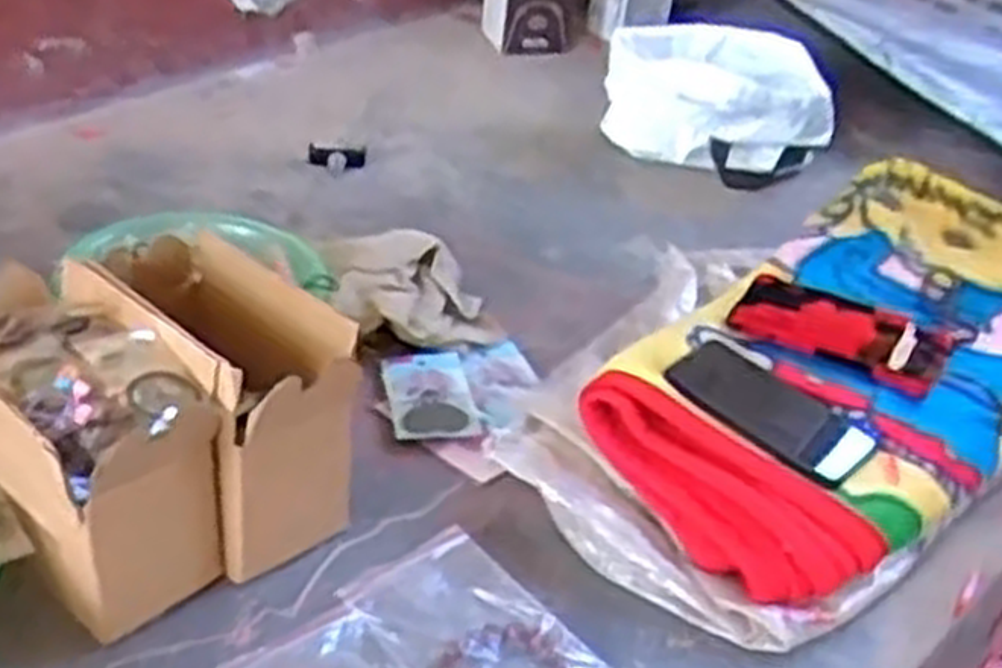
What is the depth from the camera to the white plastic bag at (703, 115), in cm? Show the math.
Edge pixels: (601, 118), (834, 117)
Real size across the view ≈ 29.0 cm
Size in the image = √((834 − 601)² + (118 − 117)²) = 233 px
Focal length ≈ 1210 px
Distance = focal length × real size / size in the image = 1210 × 29.0 / 233 = 150.6 cm
